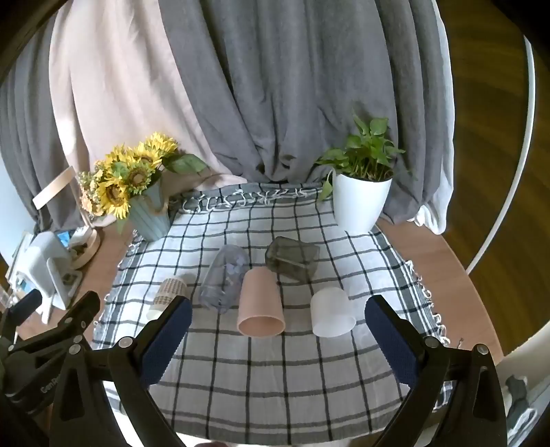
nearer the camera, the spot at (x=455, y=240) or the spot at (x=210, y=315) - the spot at (x=210, y=315)
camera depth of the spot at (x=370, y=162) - 430 mm
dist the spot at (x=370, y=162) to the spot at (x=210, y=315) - 465 mm
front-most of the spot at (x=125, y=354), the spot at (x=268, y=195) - the spot at (x=125, y=354)
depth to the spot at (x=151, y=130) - 465 mm
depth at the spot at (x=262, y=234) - 522 mm
